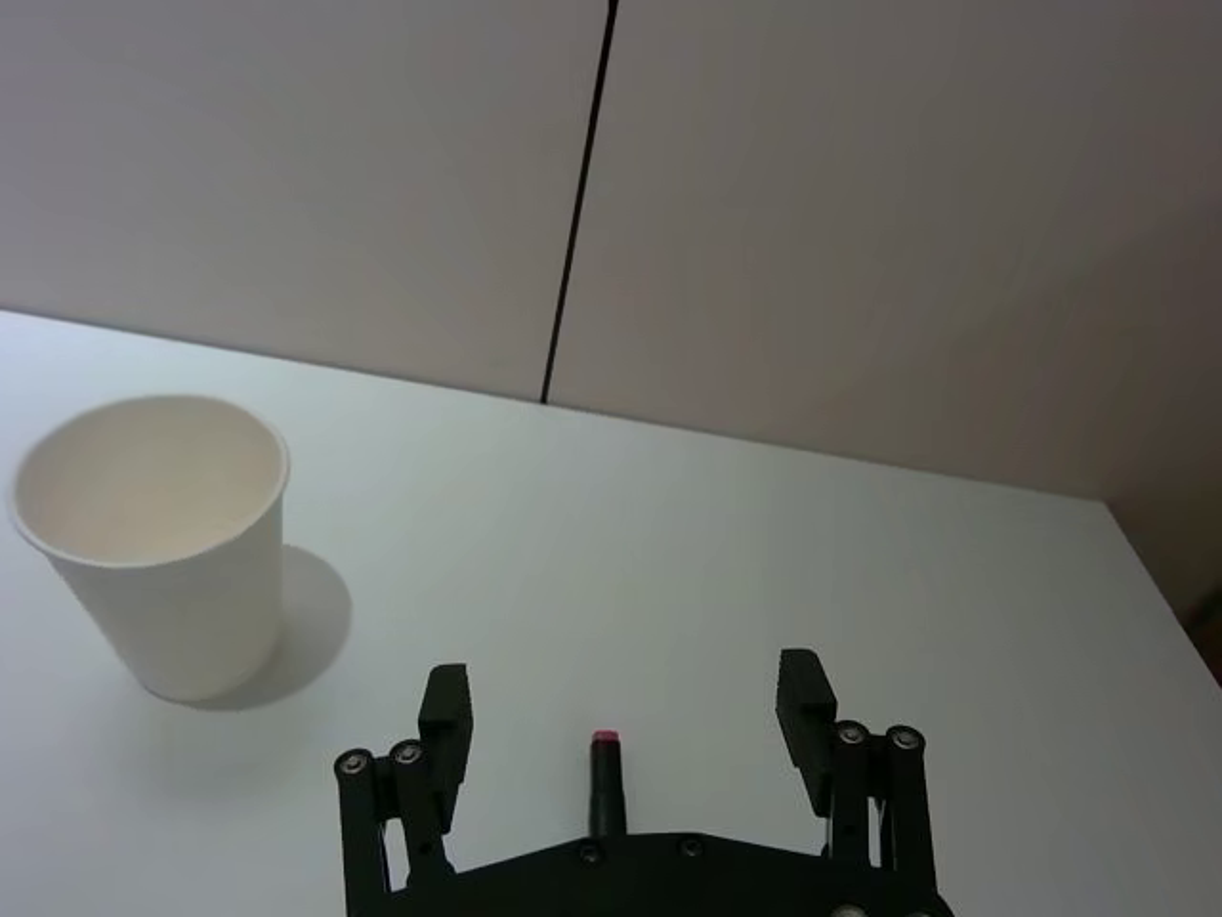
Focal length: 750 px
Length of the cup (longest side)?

about 12.4 centimeters

